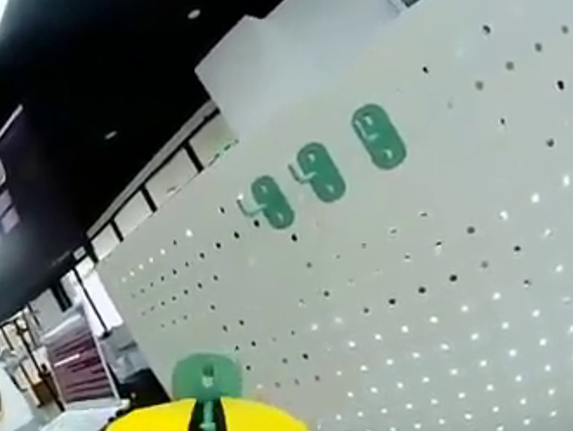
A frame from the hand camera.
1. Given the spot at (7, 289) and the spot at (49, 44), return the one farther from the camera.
The spot at (49, 44)
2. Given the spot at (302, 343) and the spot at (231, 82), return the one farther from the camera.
The spot at (231, 82)
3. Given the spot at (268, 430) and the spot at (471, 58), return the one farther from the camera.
The spot at (471, 58)
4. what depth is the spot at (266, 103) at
~114.0 inches
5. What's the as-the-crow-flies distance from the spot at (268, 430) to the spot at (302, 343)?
~9.7 inches
